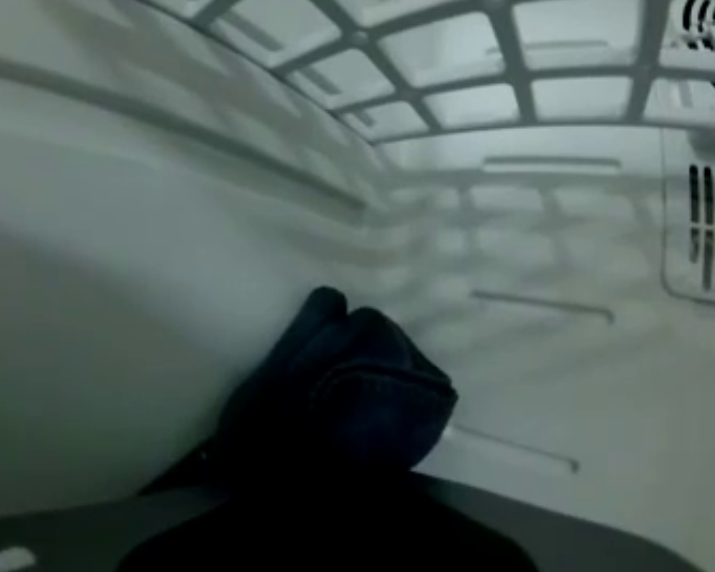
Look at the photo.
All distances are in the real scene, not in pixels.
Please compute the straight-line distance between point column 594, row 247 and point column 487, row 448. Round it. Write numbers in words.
nine centimetres
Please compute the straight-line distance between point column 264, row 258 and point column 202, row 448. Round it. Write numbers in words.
seven centimetres
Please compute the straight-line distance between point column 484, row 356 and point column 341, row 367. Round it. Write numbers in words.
seven centimetres
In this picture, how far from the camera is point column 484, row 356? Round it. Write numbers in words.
thirteen centimetres
